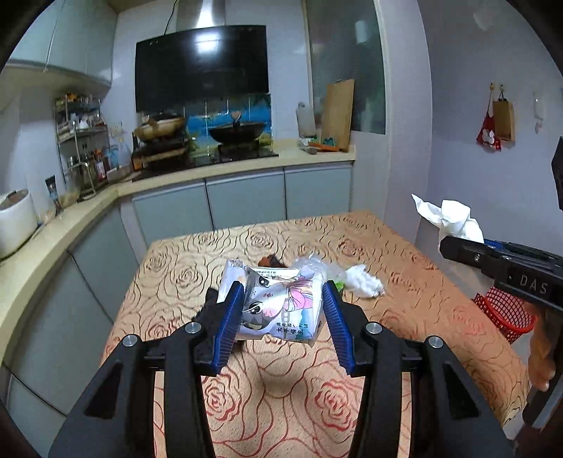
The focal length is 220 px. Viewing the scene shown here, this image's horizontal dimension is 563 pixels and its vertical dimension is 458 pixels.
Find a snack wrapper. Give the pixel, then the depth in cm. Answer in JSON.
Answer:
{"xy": [278, 302], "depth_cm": 10.7}

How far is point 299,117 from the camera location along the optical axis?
134.2 centimetres

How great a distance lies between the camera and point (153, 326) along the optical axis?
29.0 cm

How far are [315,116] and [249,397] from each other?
1551 millimetres

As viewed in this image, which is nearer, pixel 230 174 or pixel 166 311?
pixel 166 311

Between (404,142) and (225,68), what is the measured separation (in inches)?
42.71

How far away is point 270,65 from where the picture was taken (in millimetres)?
1141

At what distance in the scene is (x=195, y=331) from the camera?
7.0 centimetres

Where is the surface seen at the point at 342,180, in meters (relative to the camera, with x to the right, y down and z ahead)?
(0.319, -0.281, 1.079)

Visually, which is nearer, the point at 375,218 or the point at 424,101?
the point at 375,218

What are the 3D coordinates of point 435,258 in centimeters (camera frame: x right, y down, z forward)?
(124.6, 19.5, 142.3)

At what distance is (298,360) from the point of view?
9.74 inches

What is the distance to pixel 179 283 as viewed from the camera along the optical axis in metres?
0.388

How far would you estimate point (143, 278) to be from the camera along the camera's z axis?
39.9cm

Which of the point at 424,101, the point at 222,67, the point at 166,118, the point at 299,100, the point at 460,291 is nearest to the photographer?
the point at 460,291

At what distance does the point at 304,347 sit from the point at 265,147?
4.086 ft

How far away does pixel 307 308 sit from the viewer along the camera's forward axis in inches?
4.15

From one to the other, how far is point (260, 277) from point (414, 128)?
3.314ft
